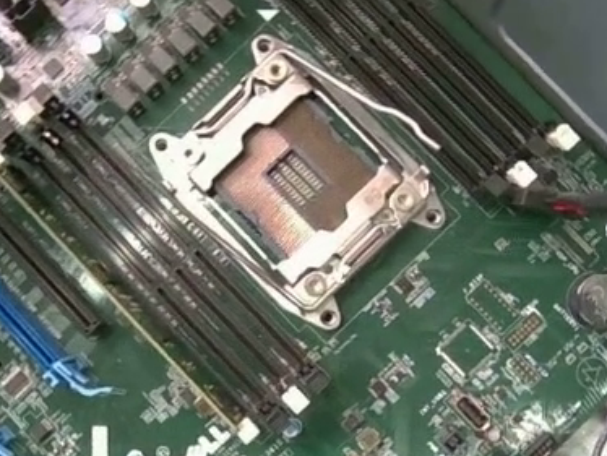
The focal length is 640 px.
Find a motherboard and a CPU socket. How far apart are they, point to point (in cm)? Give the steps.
Motherboard: pixel (172, 258), depth ≈ 24.7 cm
CPU socket: pixel (291, 172), depth ≈ 24.8 cm
Gap across the image ≈ 5.7 cm
Depth gap = 24.8 - 24.7 = 0.1 cm
Total distance = √(gap across the image² + depth gap²) = √(5.7² + 0.1²) = 5.7 cm
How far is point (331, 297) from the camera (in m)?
0.246
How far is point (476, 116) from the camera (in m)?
0.241
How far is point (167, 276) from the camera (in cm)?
24.9
